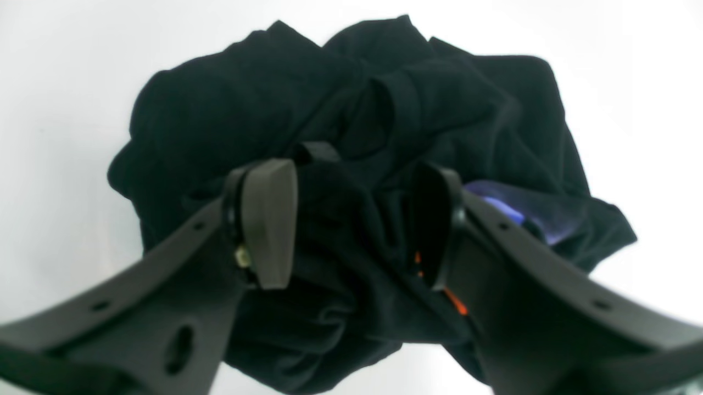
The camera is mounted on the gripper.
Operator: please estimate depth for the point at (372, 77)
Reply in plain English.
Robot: Depth: 19.6 cm.
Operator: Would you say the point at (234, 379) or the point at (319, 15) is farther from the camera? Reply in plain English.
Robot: That would be the point at (319, 15).
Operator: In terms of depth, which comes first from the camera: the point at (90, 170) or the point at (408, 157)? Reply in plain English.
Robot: The point at (408, 157) is nearer.
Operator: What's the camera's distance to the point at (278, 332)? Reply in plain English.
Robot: 14.9 cm or so.
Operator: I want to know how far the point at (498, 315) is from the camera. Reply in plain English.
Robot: 7.1 cm, roughly.
